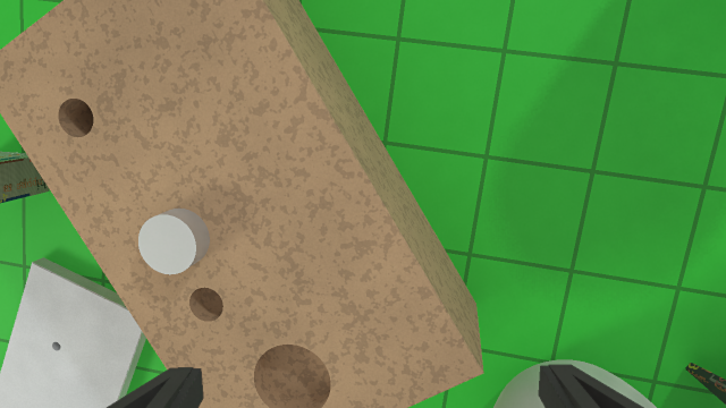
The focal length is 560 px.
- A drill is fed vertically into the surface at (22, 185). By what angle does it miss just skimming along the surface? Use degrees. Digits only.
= 0
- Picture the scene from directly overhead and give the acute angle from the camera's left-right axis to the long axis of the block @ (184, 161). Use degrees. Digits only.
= 59
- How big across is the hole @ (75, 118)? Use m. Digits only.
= 0.014
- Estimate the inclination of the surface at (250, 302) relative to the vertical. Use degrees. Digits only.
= 90
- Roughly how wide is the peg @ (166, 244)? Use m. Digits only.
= 0.022
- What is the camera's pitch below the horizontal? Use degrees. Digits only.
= 75
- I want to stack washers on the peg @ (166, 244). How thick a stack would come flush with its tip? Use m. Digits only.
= 0.011
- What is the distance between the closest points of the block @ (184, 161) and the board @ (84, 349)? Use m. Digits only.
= 0.040
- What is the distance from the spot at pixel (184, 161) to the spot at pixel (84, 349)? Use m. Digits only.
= 0.157
